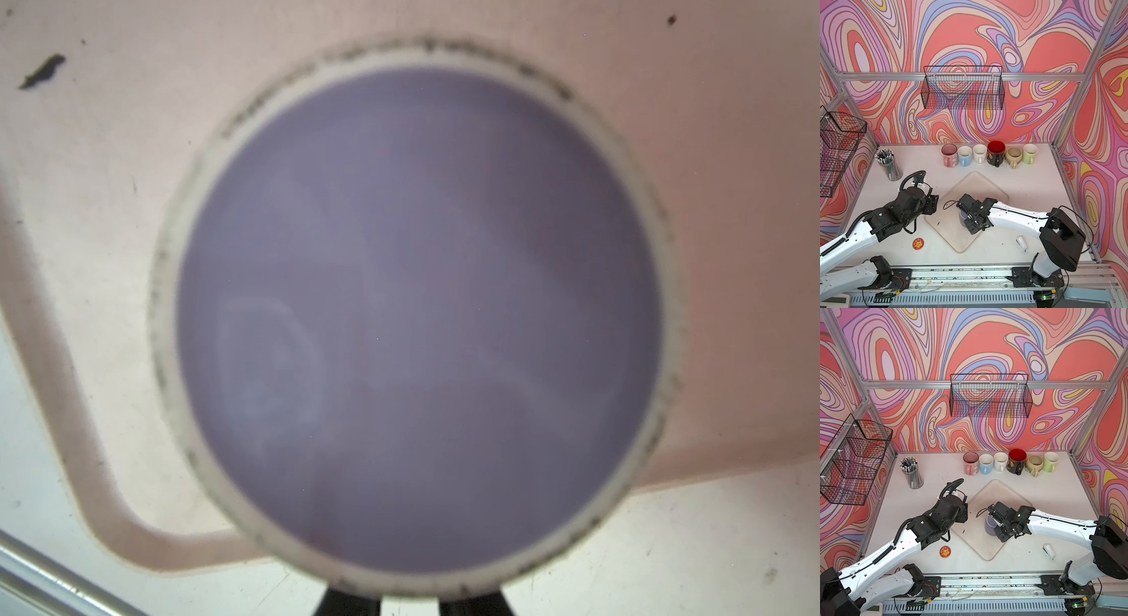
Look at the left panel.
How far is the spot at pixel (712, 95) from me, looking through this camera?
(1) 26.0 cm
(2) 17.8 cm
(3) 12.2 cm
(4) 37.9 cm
(3)
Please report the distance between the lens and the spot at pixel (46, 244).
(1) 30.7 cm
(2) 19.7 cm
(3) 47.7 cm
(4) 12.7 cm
(4)
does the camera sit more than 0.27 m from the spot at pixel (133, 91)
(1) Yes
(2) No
(2)
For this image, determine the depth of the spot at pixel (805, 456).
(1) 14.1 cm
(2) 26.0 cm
(1)
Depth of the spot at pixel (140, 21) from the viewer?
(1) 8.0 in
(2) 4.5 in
(2)
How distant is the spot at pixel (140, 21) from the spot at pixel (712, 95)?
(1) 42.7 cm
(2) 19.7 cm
(2)
